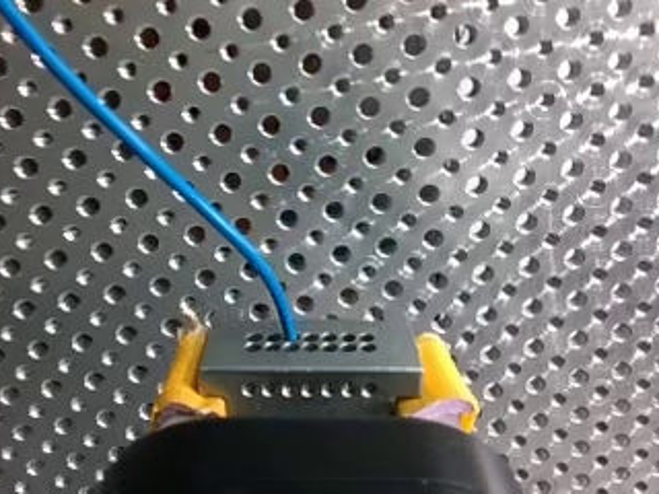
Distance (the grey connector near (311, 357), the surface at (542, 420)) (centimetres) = 22.1
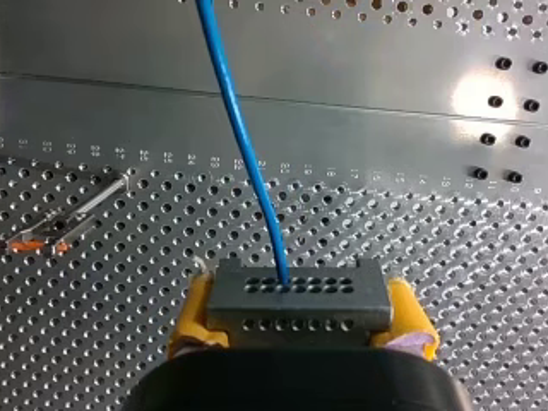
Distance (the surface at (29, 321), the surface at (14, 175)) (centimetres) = 14.0
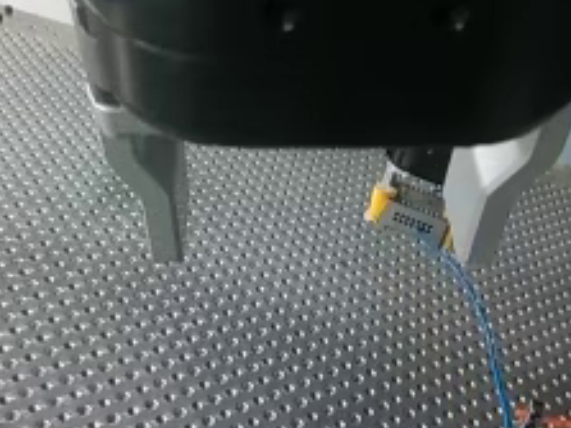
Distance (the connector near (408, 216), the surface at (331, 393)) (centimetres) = 14.5
